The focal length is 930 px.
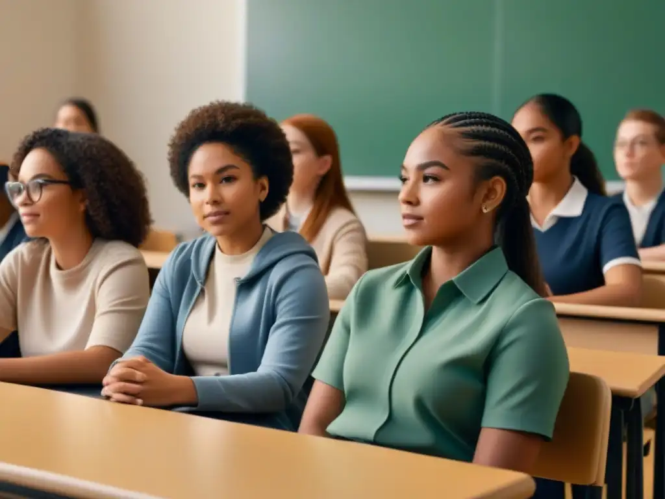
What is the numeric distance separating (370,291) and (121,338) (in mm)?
798

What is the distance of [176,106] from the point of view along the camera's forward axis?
629 cm

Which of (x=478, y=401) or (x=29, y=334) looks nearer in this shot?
(x=478, y=401)

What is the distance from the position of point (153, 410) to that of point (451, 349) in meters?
0.47

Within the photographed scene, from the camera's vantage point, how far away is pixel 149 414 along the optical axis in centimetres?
141

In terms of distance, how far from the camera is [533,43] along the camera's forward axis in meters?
5.05

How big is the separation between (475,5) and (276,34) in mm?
1310

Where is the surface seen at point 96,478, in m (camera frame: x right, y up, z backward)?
(-0.27, -0.26, -1.06)

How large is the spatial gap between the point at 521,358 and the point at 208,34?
202 inches

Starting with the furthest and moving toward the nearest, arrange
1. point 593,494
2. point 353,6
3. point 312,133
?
point 353,6 → point 312,133 → point 593,494

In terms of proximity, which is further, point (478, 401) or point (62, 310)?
point (62, 310)

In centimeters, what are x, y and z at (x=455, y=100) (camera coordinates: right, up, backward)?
(71, 85, -531)

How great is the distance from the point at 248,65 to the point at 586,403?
15.8ft

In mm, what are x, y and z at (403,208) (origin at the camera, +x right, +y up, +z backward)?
(115, 67, -1502)

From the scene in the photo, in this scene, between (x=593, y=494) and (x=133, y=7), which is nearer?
(x=593, y=494)

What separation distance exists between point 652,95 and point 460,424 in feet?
12.6

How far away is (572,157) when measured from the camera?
10.6 feet

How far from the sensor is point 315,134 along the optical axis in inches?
131

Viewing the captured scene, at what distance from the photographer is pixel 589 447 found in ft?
4.72

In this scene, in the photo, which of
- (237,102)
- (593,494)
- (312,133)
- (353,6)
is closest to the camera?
(593,494)

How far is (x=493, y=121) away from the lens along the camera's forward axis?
151 centimetres

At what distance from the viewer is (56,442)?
4.02 ft

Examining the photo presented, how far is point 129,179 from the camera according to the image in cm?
234
